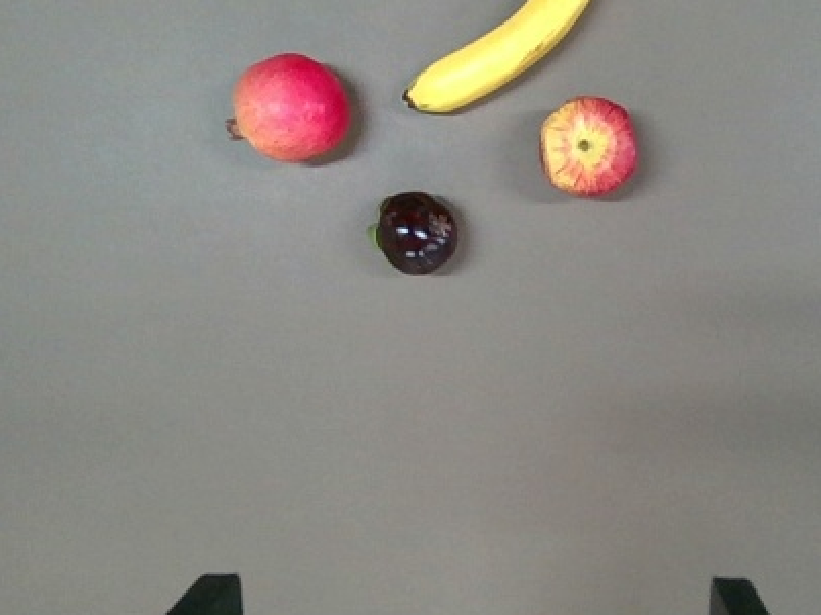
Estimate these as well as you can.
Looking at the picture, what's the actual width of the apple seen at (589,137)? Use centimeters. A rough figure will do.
6
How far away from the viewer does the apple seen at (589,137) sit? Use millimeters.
540
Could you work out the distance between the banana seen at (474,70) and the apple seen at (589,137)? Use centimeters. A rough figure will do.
10
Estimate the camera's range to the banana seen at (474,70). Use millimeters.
559
